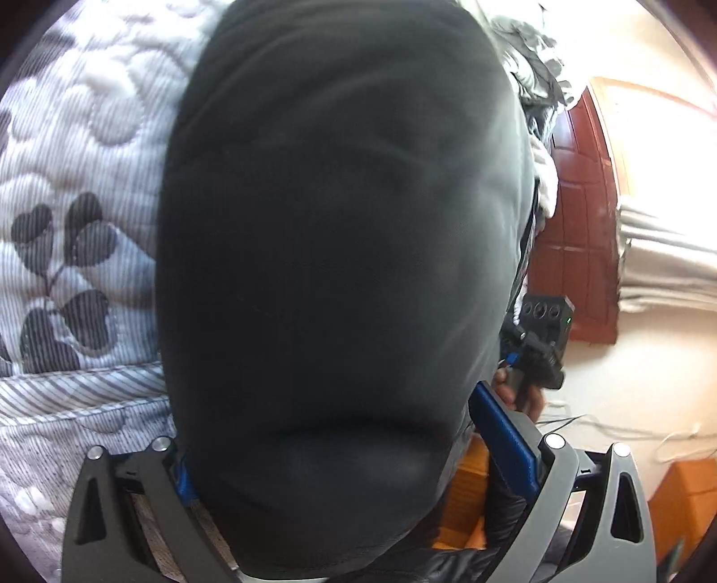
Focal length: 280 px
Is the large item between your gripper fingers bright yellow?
No, it is dark grey or black.
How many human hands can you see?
One hand is visible, at the right side of the view.
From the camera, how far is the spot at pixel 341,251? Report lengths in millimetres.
56
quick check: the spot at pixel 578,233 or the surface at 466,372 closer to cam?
surface at 466,372
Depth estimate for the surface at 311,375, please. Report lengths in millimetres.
61
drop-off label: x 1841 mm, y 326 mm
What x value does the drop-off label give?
1841 mm
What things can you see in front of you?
I can see a large dark fabric item, a grey and white quilted cover with a leaf-like pattern, a hand holding a black device, a reddish-brown panelled object, some pale folded fabric, cables on the floor and my gripper fingers.
